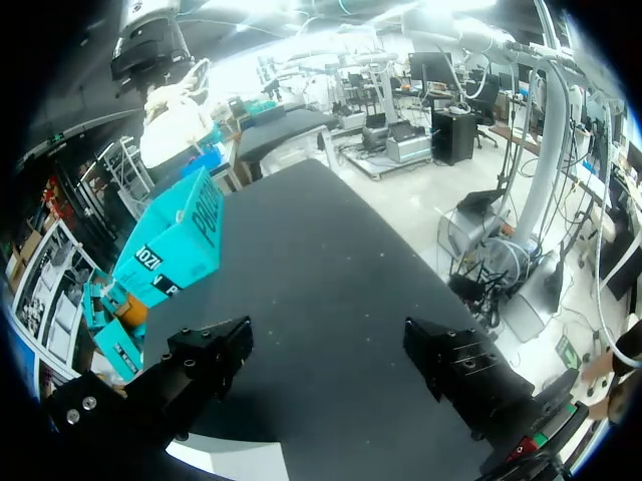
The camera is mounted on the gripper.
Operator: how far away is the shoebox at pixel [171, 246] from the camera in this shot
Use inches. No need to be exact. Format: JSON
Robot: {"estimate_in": 15}
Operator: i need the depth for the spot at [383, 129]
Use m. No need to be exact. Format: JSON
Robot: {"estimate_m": 2.03}
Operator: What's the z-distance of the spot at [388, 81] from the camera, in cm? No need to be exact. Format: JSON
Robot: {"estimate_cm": 152}
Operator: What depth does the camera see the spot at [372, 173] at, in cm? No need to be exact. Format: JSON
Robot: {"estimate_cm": 185}
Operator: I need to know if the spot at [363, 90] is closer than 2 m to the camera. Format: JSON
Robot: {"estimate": false}
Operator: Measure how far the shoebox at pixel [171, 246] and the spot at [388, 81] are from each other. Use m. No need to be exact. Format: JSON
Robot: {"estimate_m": 2.17}
